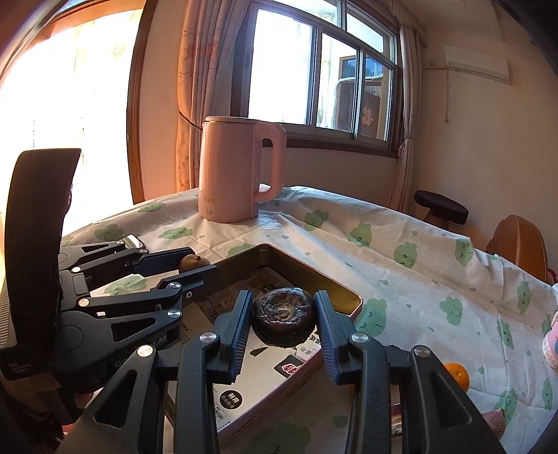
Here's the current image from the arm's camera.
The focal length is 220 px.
Prompt: Measured from the camera, is the surface at (304, 97) farther than the surface at (189, 216)?
A) Yes
B) No
Response: A)

Prompt: Please compute the straight-line distance between the surface at (321, 259) and the surface at (194, 82).
A) 93.5 cm
B) 180.6 cm
C) 674.1 cm
D) 348.9 cm
Response: A)

Prompt: Distance of the surface at (255, 193) from the lens?
A) 43.6 cm
B) 19.3 cm
C) 29.0 cm
Response: A)

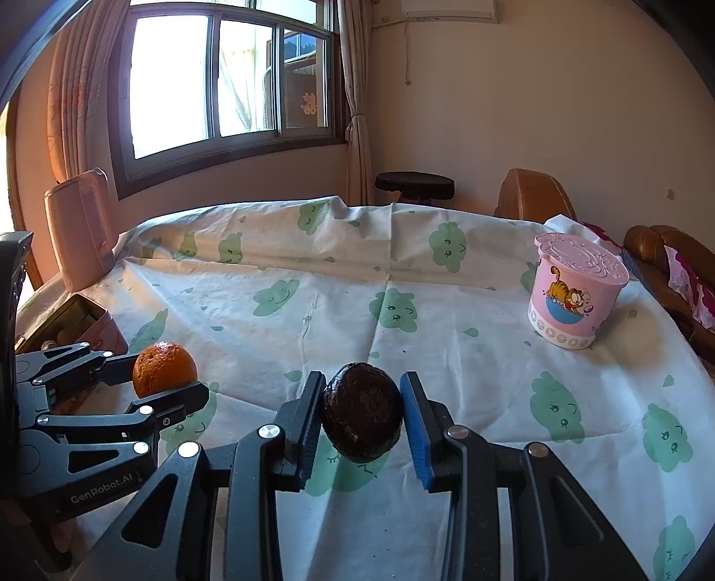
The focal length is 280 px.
Prompt: Measured from the camera, is the surface at (403, 262) farther than the surface at (260, 105)?
A) No
B) Yes
Response: A)

Prompt: Please compute the straight-line distance between the surface at (396, 311) and the surface at (322, 263).
A) 11.5 cm
B) 23.8 cm
Response: A)

Prompt: Distance of the surface at (301, 117) from the lens?
A) 168.2 cm
B) 268.8 cm
Response: A)

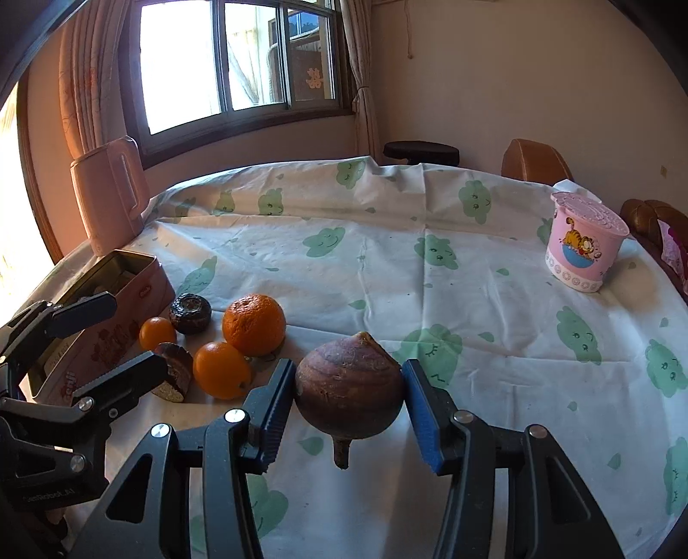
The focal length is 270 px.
Prompt: Measured from the camera, is the surface at (211, 271) farther than the surface at (208, 324)?
A) Yes
B) No
Response: A)

Prompt: Please compute the straight-line distance between the surface at (208, 324) and the surface at (211, 271).
A) 12.5 cm
B) 25.5 cm
C) 8.8 cm
D) 17.9 cm
Response: C)

Prompt: Distance of the surface at (153, 290) from the lens?
A) 42.6 cm
B) 10.1 cm
C) 87.3 cm
D) 20.8 cm
Response: D)

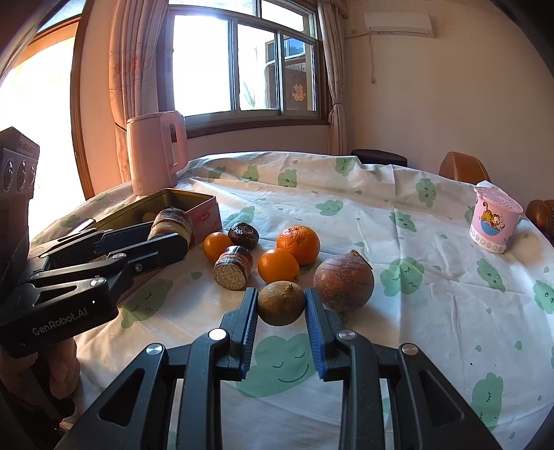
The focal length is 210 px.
Prompt: Measured from the camera, is the surface at (407, 320) farther than the surface at (332, 206)?
A) Yes
B) No
Response: B)

Prompt: Please compute the straight-line distance between the surface at (169, 325) and the surface at (423, 342).
A) 43.2 cm
B) 21.3 cm
C) 87.4 cm
Response: B)

Prompt: Distance of the surface at (169, 325) from the lens?
A) 15.5 cm
B) 22.6 cm
Response: A)

